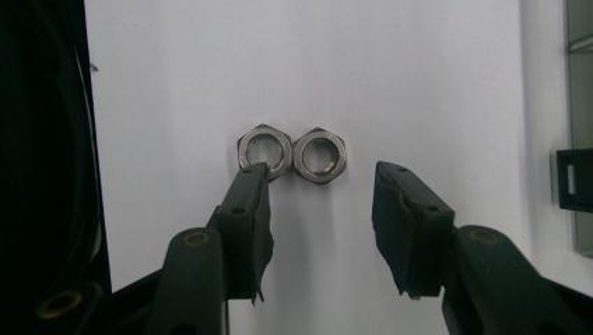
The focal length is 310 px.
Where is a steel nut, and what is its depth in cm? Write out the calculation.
Position in the image: (319, 177)
Opposite edges: (320, 129), (320, 183)
Apparent size = 183 - 129 = 54 px
True size ≈ 2.2 cm
Depth = focal length × true size / apparent size = 310 × 2.2 / 54 = 12.6 cm
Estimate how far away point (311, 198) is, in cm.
13.2
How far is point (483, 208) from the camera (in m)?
0.139
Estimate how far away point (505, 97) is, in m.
0.138
